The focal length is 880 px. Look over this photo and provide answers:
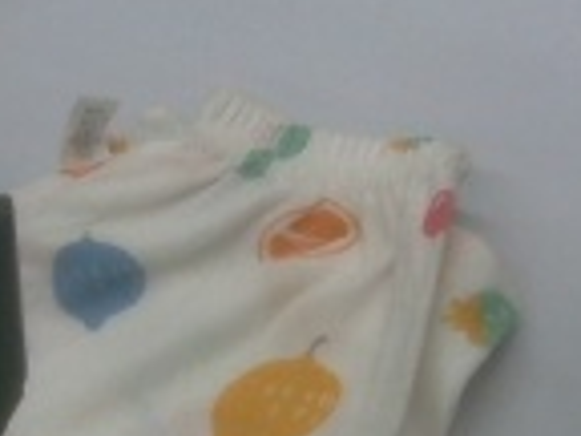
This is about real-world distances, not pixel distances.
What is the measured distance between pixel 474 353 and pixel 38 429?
113 millimetres

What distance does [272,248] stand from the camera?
0.26 meters

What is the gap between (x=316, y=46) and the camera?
0.34m

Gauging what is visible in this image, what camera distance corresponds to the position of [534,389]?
0.22 m

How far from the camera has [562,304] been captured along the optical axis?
239 mm

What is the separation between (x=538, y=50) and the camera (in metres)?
0.31

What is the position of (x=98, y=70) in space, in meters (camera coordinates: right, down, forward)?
(-0.078, -0.060, 0.353)

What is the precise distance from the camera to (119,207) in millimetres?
266

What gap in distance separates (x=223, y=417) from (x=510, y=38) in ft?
0.59

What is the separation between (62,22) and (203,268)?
180 millimetres

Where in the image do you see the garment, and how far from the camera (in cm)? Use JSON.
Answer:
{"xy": [256, 369], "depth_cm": 23.1}

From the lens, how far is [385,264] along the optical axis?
0.775ft

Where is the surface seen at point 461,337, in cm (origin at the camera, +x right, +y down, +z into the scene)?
(4.1, 2.9, 21.6)

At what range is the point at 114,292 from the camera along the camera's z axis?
0.833 feet

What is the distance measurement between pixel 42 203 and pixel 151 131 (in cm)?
5.2

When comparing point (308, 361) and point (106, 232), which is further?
point (106, 232)

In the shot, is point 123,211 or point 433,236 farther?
point 123,211

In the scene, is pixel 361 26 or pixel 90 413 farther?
pixel 361 26
